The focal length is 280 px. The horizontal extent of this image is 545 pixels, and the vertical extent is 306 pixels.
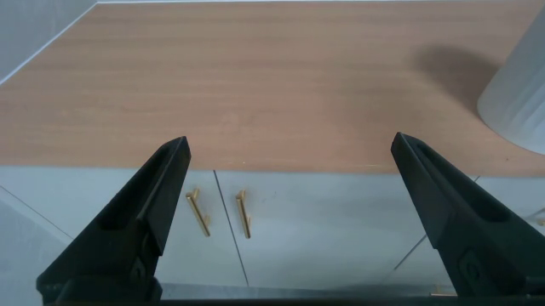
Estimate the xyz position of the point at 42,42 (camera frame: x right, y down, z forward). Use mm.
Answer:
(-528, -261, 619)

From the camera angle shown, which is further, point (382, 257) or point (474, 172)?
point (382, 257)

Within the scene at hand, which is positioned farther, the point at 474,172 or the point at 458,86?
the point at 458,86

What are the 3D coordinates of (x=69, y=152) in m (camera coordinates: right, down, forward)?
(-0.299, -0.005, 0.399)

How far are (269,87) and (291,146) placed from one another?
14.9cm

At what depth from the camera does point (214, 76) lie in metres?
0.52

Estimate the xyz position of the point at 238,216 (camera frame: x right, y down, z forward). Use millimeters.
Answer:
(-68, 119, 545)

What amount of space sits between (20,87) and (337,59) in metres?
0.61

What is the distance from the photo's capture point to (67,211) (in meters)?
0.56

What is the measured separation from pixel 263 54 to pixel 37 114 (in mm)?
419

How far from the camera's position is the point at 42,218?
0.60m

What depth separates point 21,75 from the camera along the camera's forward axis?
531mm

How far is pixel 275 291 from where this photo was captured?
1036 millimetres

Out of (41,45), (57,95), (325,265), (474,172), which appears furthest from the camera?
(325,265)

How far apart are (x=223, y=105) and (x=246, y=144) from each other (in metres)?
0.10

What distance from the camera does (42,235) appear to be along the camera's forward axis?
0.64m

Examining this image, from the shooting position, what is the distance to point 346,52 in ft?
1.93

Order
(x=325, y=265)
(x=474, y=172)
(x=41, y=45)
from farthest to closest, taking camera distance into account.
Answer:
(x=325, y=265)
(x=41, y=45)
(x=474, y=172)

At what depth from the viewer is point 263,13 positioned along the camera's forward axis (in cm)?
72.3

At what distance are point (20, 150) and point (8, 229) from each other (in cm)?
27.7

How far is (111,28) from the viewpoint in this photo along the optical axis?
0.66 meters

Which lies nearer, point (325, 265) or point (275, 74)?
point (275, 74)

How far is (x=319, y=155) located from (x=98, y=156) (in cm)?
31.8
